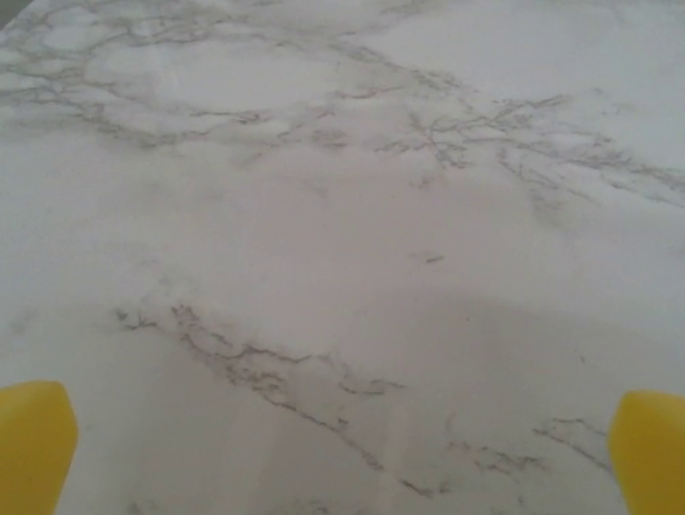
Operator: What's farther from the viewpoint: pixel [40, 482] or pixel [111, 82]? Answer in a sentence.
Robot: Pixel [111, 82] is farther.
